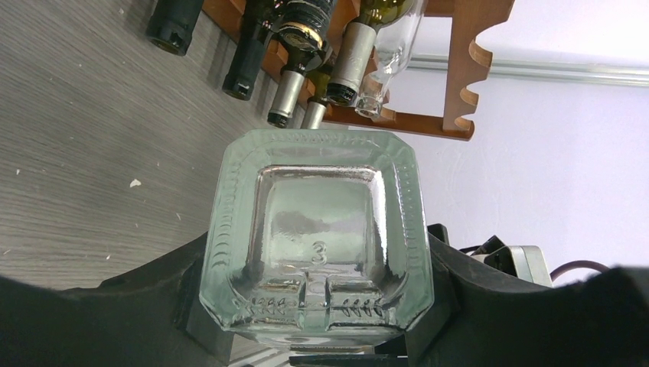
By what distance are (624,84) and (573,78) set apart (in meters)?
0.097

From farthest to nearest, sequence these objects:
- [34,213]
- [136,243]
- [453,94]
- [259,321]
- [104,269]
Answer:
[453,94], [136,243], [104,269], [34,213], [259,321]

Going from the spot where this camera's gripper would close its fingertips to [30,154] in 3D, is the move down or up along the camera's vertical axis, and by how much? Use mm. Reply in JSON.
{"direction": "up", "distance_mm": 37}

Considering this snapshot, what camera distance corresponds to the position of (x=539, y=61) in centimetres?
74.7

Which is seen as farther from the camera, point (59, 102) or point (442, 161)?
point (442, 161)

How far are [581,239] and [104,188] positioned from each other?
0.800 m

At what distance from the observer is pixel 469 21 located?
241 millimetres

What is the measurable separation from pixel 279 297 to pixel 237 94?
0.284 metres

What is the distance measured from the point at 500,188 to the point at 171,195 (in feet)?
2.188

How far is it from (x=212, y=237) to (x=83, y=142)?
204 mm

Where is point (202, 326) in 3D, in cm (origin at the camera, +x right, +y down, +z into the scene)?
(-3.5, 4.0, 9.3)

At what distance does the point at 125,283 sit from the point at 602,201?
0.849 metres

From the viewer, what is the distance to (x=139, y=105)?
0.266m

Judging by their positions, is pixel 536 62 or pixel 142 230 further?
pixel 536 62

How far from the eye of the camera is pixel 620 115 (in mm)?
702

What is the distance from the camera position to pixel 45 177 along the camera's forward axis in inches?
8.35

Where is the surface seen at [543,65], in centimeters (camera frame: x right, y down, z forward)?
(50.1, -27.5, 74.7)

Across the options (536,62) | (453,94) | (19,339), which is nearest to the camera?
(19,339)

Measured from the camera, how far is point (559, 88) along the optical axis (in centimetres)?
74.9

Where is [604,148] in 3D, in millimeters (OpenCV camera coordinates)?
(592, -78, 691)

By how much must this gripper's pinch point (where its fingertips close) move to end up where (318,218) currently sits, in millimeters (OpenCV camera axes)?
(1, -9, -57)

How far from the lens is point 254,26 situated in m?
0.326

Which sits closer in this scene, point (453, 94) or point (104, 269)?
point (104, 269)

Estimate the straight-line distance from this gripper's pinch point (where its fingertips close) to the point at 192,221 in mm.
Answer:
245

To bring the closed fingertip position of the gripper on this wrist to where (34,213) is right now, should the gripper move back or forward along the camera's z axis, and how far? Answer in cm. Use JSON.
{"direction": "forward", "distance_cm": 6.0}

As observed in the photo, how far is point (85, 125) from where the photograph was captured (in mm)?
229

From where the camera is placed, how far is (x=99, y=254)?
0.257m
